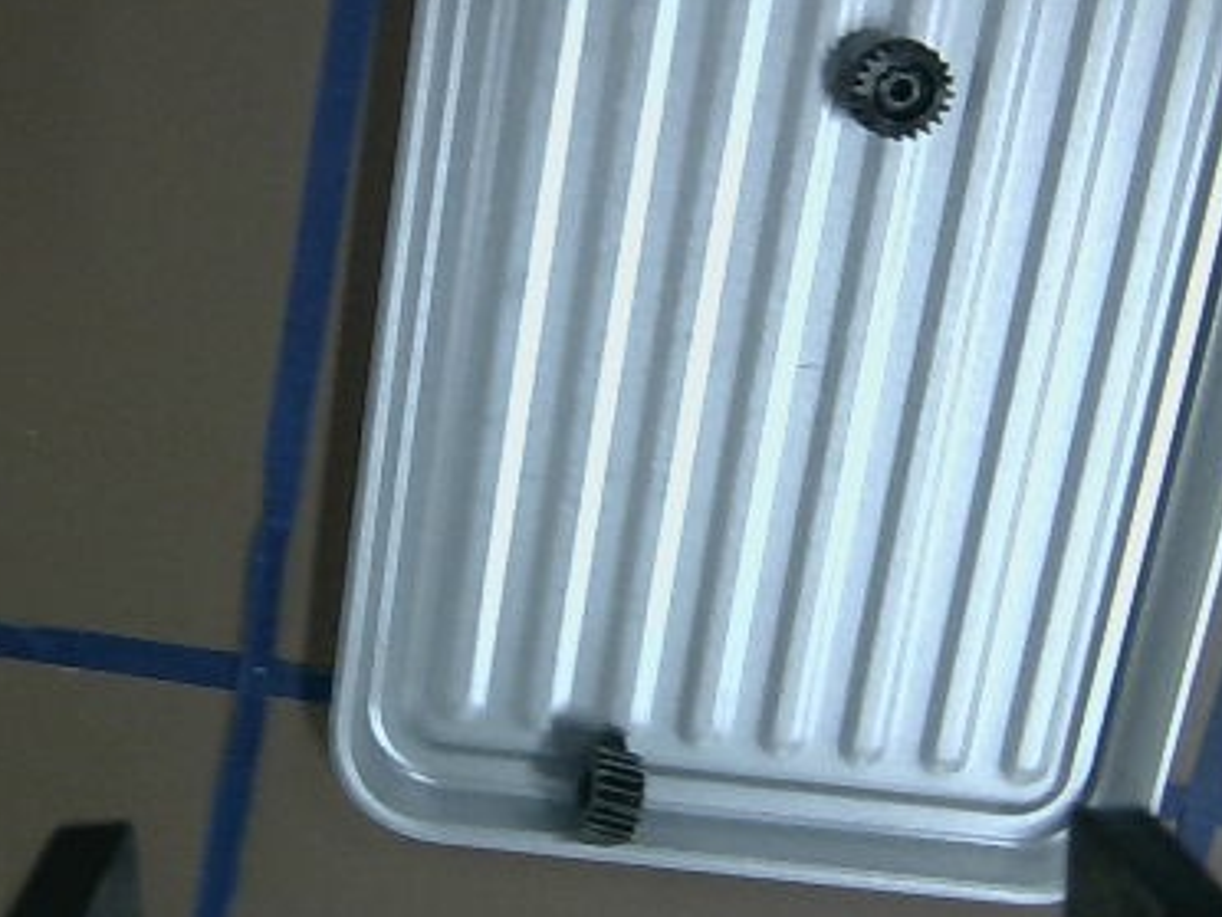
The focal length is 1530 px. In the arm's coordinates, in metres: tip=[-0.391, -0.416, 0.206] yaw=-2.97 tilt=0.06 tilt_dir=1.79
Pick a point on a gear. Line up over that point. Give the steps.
Gear: at (891, 87)
Going straight down, the gripper lands at: (530, 403)
Error right in the image: about 0.081 m
Error up in the image: about 0.072 m
Image right, in the arm's axes = (cos(yaw), sin(yaw)) = (cos(-2.97), sin(-2.97)) = (-0.985, -0.171)
Image up, in the arm's axes = (-sin(yaw), cos(yaw)) = (0.171, -0.985)
Move = error right * image right + error up * image up = 0.081 * (-0.985, -0.171) + 0.072 * (0.171, -0.985) = (-0.067, -0.085) m
Goal = tip + move = (-0.391, -0.416) + (-0.067, -0.085) = (-0.458, -0.501) m
Distance to move = sqrt((-0.067)^2 + (-0.085)^2) = 0.108 m
Lined up already (within 0.02 m)? 0.108 >= 0.02, so no
